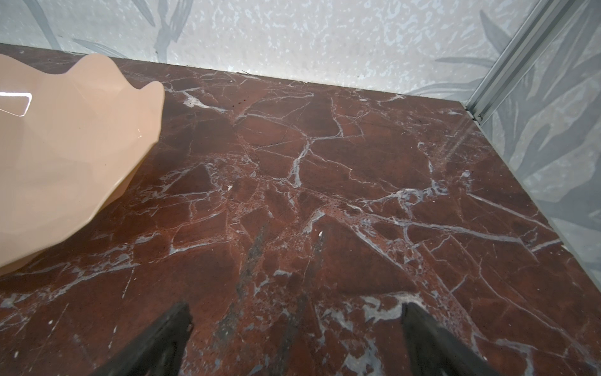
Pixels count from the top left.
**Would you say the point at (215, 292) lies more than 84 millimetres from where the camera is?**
yes

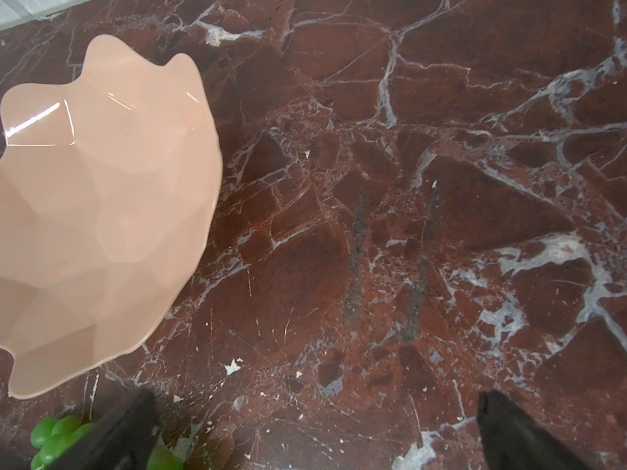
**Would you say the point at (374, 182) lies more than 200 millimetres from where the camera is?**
yes

